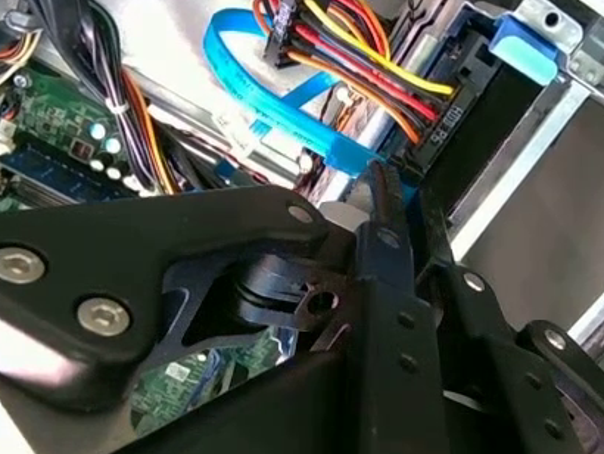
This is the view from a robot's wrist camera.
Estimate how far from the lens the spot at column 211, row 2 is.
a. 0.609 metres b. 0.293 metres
b
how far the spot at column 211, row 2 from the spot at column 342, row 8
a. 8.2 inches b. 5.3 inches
b
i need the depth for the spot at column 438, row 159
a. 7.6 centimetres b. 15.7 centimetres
b
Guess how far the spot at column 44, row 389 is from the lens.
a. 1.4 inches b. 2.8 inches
b
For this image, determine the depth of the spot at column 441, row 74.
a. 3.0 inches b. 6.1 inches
b
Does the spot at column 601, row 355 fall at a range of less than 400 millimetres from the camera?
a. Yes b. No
a
